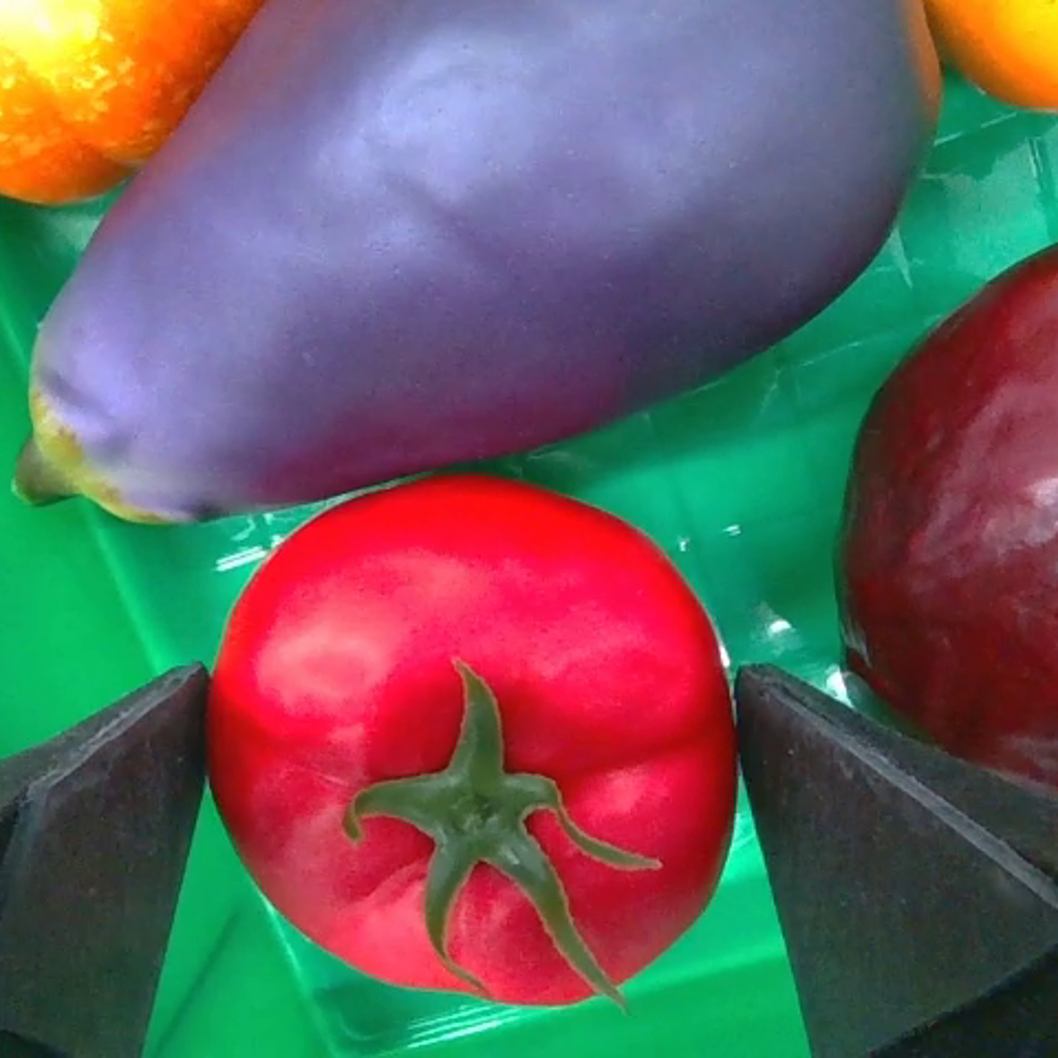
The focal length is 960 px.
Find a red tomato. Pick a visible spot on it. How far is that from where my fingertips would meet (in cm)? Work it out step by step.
Where the fingertips would meet: pixel (474, 712), depth ≈ 14.8 cm
Red tomato: pixel (472, 682), depth ≈ 12.5 cm
Ahead = object depth - fingertip depth = 12.5 - 14.8 = -2.3 cm
Right of the fingertips ≈ 0.0 cm
Down from the fingertips ≈ -0.8 cm
Distance = √(ahead² + right² + down²) = √((-2.3)² + 0.0² + (-0.8)²) = 2.4 cm
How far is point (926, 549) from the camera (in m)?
0.127
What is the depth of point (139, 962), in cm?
11.7
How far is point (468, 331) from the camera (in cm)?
11.6
